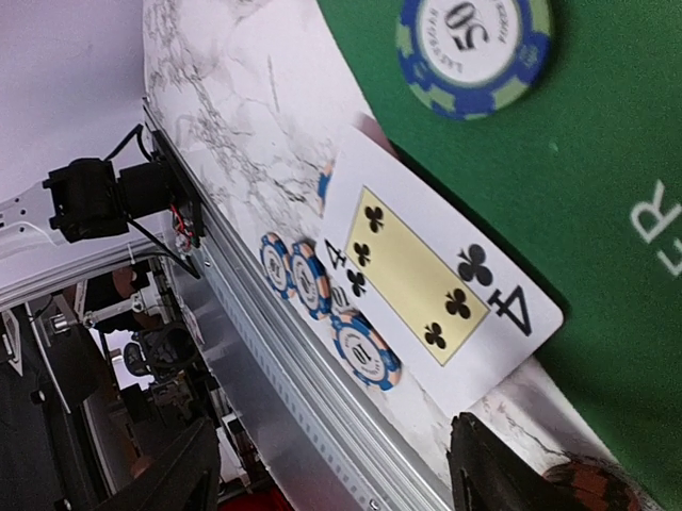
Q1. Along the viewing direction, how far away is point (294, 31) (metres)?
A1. 0.130

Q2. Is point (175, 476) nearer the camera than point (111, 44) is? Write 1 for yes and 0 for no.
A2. 1

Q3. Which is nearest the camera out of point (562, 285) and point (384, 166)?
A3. point (562, 285)

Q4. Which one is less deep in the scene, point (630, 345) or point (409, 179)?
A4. point (630, 345)

